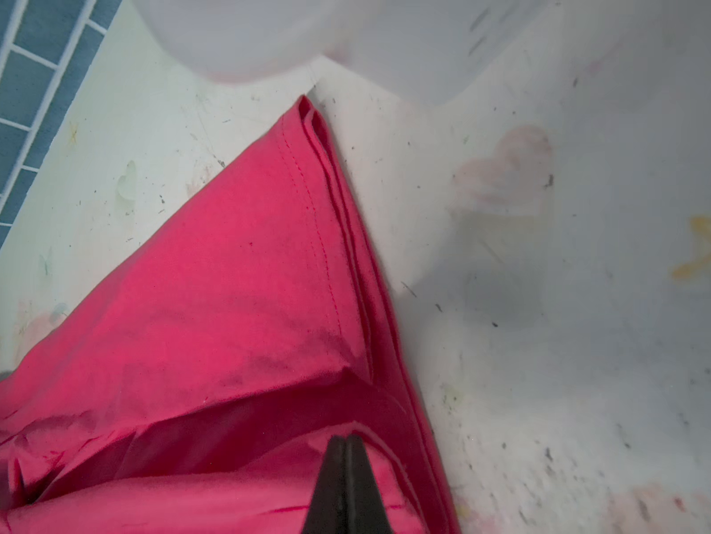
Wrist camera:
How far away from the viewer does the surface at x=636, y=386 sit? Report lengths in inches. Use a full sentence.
Relative to the camera, the surface at x=636, y=386 sits at a depth of 4.1 in.
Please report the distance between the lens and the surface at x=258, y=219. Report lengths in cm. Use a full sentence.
The camera is separated from the surface at x=258, y=219 by 17.2 cm.
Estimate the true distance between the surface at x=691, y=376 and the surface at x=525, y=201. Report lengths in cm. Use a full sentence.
The surface at x=525, y=201 lies at a distance from the surface at x=691, y=376 of about 7.2 cm.
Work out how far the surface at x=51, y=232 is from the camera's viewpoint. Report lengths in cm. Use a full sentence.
Relative to the camera, the surface at x=51, y=232 sits at a depth of 33.4 cm.
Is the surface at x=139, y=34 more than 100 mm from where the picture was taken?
Yes
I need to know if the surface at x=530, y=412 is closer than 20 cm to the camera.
Yes
